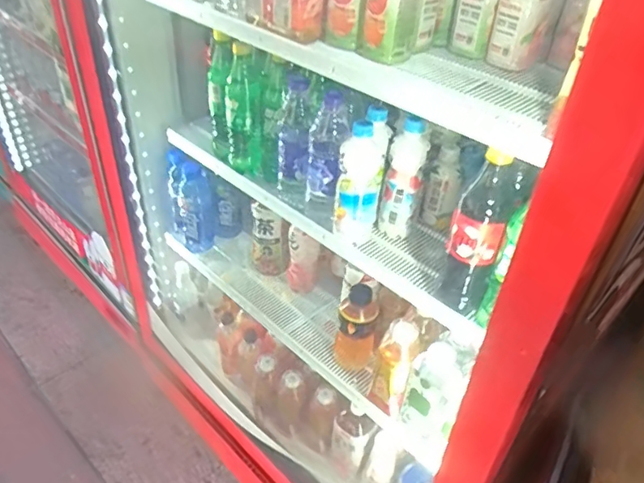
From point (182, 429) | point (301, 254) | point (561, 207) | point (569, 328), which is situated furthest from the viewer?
point (182, 429)

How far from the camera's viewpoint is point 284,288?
125.8 cm

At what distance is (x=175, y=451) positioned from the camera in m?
1.502

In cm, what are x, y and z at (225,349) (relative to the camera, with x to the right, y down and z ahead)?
(-23.2, 26.2, 130.6)

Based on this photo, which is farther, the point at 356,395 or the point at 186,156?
the point at 186,156

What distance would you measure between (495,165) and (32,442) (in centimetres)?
156.4

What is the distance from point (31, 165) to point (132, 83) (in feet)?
4.030

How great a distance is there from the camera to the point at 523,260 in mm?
459

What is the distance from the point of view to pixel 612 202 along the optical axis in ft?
1.316

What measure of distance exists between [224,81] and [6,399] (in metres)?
1.382

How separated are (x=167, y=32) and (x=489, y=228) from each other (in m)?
0.755

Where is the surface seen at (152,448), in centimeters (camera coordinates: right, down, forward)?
(-47.3, 58.0, 151.2)

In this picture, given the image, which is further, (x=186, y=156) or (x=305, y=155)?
(x=186, y=156)

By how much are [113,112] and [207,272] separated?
1.444 feet

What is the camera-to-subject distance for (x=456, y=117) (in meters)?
0.751

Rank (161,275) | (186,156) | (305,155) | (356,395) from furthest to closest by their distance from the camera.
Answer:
(161,275) → (186,156) → (356,395) → (305,155)

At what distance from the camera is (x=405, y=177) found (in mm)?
830

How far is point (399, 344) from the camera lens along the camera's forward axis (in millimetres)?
845

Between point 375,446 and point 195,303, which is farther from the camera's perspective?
point 195,303

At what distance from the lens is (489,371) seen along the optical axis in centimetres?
56.7

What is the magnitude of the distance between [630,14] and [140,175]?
1.057 m

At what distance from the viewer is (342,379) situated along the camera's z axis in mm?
1012

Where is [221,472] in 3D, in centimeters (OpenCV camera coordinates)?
(-26.5, 60.7, 142.0)
